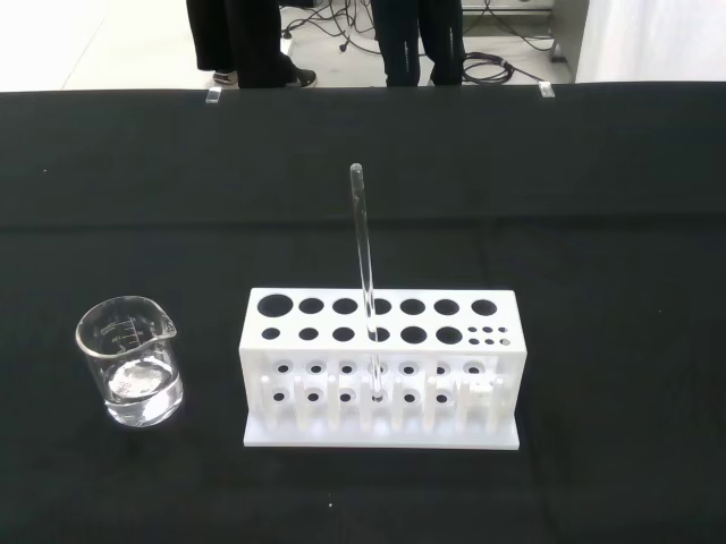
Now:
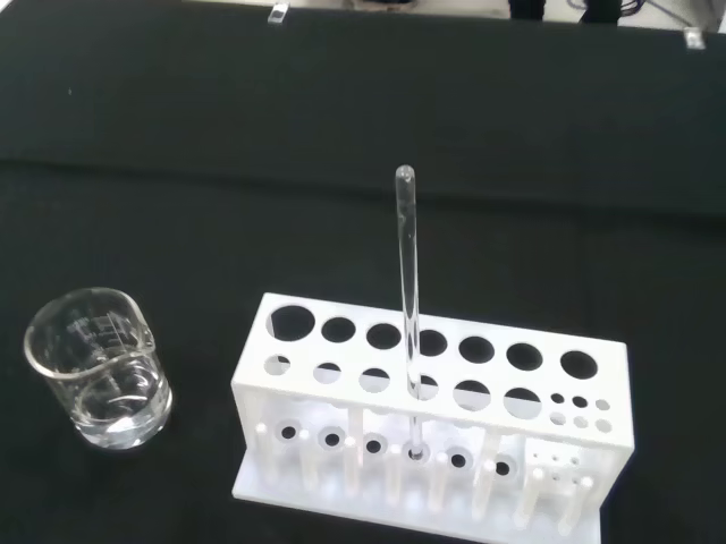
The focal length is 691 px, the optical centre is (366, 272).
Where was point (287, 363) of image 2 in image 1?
[278, 331]
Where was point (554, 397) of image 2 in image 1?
[470, 329]
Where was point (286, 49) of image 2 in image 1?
[225, 123]
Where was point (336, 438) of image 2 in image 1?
[316, 396]
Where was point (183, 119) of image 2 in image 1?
[148, 184]
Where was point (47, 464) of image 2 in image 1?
[89, 444]
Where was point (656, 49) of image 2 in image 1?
[517, 100]
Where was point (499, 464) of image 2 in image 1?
[440, 396]
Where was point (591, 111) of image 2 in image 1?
[474, 149]
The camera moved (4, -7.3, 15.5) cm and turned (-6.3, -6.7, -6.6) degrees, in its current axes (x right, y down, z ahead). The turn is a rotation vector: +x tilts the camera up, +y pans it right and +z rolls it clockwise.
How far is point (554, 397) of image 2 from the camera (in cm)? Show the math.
In image 1: (470, 329)
Lens distortion: small
Corrected for the turn = (470, 329) rotated by (6.3, 6.7, 6.6) degrees = (551, 270)
Shift in y = 270 − 397 = -127 px
Pixels from centre = 270 − 272 = -2 px
Depth = (focal length × move down − pixels from centre × move ahead) ÷ shift = (691 × (-7.3) − (-2) × 15.5) ÷ (-127) = (-5044.3 − (-31)) ÷ (-127) = -5013.3 ÷ (-127) = 39.5 cm
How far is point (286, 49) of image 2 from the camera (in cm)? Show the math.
In image 1: (225, 123)
Lens distortion: small
Corrected for the turn = (225, 123) rotated by (6.3, 6.7, 6.6) degrees = (327, 33)
Shift in x = 327 − 286 = 41 px
Pixels from centre = 327 − 366 = -39 px
Depth = (focal length × move right − pixels from centre × move ahead) ÷ shift = (691 × 4 − (-39) × 15.5) ÷ 41 = (2764 − (-604.5)) ÷ 41 = 3368.5 ÷ 41 = 82.2 cm
